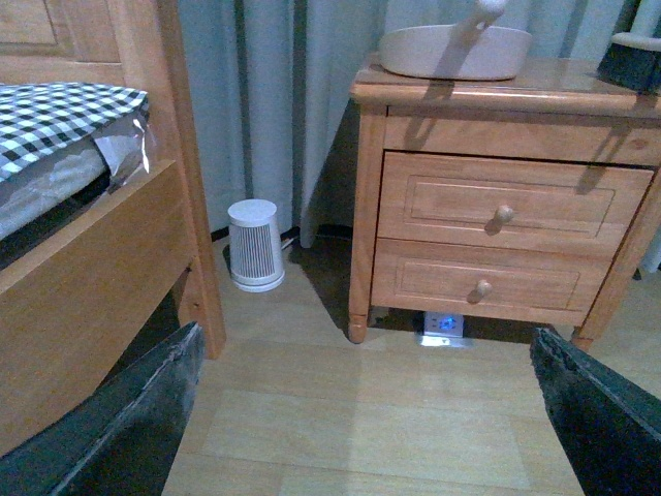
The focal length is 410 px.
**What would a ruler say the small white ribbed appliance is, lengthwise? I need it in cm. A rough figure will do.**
Looks like 22 centimetres.

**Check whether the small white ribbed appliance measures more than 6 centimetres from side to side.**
yep

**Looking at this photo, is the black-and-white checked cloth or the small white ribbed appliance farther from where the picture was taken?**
The small white ribbed appliance, by depth.

